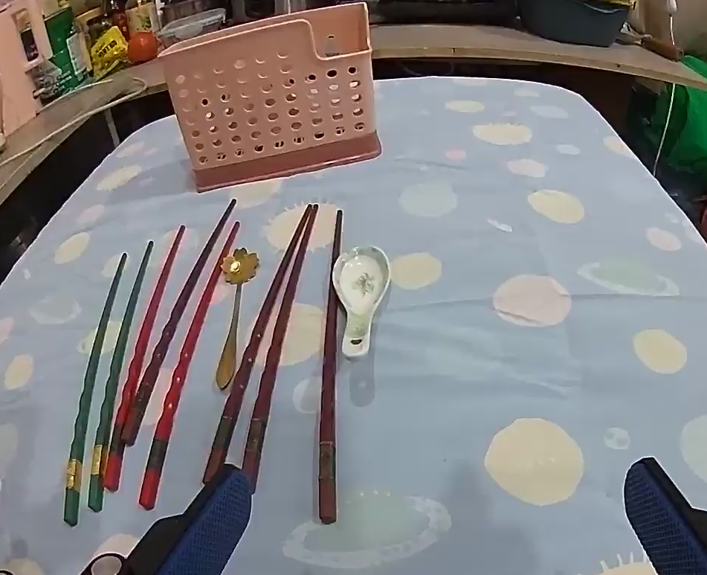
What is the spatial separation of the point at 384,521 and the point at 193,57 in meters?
0.380

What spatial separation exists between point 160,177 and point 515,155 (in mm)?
383

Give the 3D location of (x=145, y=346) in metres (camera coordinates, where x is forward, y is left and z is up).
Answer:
(0.292, 0.144, -0.036)

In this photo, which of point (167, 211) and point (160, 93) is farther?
point (160, 93)

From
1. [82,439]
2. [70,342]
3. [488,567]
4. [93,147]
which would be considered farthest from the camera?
[93,147]

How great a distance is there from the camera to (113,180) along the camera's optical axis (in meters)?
0.518

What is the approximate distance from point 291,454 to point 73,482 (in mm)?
139

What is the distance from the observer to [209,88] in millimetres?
372

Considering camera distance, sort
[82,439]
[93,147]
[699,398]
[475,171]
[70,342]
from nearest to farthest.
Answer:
[699,398]
[82,439]
[70,342]
[475,171]
[93,147]

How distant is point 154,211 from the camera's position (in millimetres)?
429

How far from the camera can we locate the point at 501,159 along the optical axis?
1.335 ft

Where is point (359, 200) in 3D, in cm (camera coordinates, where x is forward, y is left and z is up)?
(37.8, -0.4, 7.2)

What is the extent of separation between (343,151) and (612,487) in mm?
361

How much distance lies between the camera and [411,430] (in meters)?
0.220

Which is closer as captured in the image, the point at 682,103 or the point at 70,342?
the point at 70,342

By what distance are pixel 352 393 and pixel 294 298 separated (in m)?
0.087

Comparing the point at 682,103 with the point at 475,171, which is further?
the point at 682,103

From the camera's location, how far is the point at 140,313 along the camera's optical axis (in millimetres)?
319

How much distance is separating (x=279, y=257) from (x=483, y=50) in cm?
54.0

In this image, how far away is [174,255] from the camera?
0.365 metres

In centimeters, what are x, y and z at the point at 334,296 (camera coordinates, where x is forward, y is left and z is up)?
(29.8, 1.2, -0.6)

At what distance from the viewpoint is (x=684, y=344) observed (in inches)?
8.96

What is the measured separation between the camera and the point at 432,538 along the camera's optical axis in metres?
0.178
